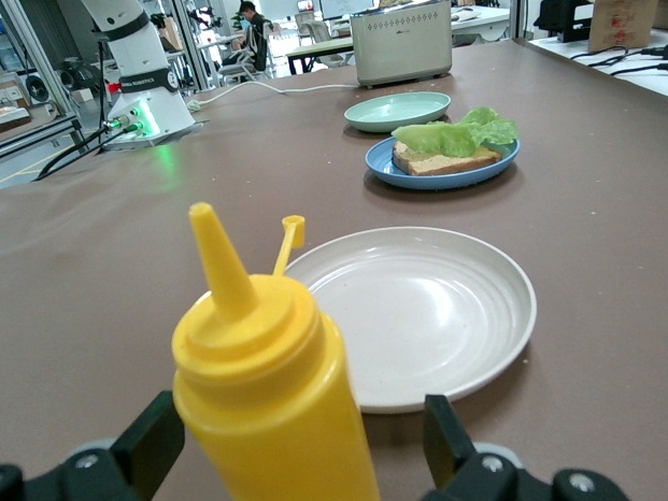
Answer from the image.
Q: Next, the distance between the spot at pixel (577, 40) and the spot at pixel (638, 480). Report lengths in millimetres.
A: Just about 1317 mm.
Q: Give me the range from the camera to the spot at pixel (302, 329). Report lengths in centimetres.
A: Approximately 10.2 cm.
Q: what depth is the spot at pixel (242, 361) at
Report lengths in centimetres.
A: Around 9.5 cm.
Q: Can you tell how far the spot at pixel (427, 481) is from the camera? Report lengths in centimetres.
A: Approximately 21.1 cm.
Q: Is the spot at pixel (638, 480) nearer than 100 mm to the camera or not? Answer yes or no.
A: No
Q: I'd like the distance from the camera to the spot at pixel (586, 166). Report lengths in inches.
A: I'd estimate 19.3 in.
